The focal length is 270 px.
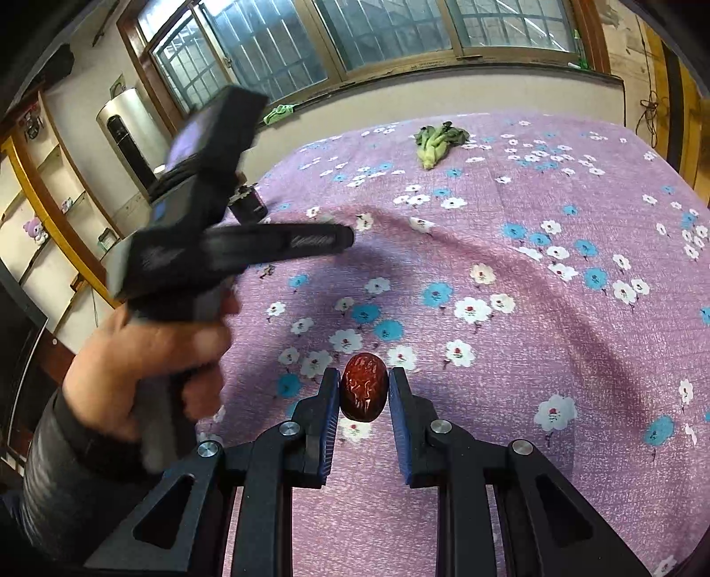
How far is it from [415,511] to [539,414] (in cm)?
8.8

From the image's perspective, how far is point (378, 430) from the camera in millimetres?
154

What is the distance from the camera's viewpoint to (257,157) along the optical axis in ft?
4.78

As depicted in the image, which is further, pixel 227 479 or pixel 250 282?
pixel 250 282

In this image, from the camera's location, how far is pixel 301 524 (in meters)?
0.12

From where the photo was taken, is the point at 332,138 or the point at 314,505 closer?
the point at 314,505

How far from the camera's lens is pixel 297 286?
27.0 centimetres

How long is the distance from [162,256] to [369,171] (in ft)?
1.28

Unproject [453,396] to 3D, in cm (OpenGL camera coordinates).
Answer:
(5.4, -5.4, -15.1)

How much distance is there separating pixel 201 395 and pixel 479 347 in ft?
0.55

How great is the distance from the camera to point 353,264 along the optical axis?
259 mm

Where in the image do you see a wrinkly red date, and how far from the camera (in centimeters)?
[364,386], 11.2 centimeters

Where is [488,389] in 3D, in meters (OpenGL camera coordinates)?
(0.076, -0.050, -0.146)

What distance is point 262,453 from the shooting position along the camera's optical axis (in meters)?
0.07

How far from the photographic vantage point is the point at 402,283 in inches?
8.77

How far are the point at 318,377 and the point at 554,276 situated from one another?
180 millimetres

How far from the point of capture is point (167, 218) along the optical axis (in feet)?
0.30
